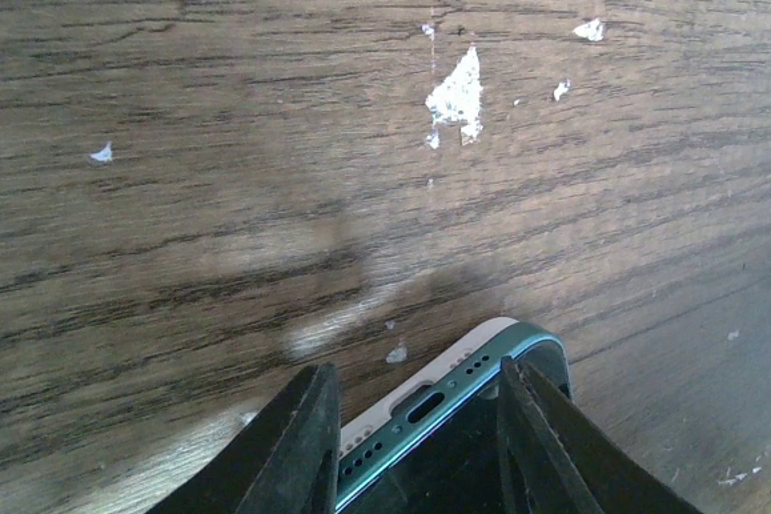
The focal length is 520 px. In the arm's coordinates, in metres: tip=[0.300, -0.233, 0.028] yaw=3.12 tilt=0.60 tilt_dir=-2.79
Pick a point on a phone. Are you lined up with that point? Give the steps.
Phone: at (429, 465)
Where the gripper would land if lowered vertically: (366, 348)
Error right in the picture ≈ 0.004 m
Error up in the picture ≈ -0.020 m
Picture right, in the arm's axes = (cos(yaw), sin(yaw)) = (cos(3.12), sin(3.12)) = (-1.000, 0.022)
Picture up, in the arm's axes = (-sin(yaw), cos(yaw)) = (-0.022, -1.000)
Move = error right × picture right + error up × picture up = 0.004 × (-1.000, 0.022) + (-0.020) × (-0.022, -1.000) = (-0.004, 0.020) m
New position = tip + move = (0.300, -0.233) + (-0.004, 0.020) = (0.296, -0.213) m
Distance to move = √((-0.004)² + 0.020²) = 0.02040 m
Lined up (within 0.02 m)? 0.02040 ≥ 0.02, so no
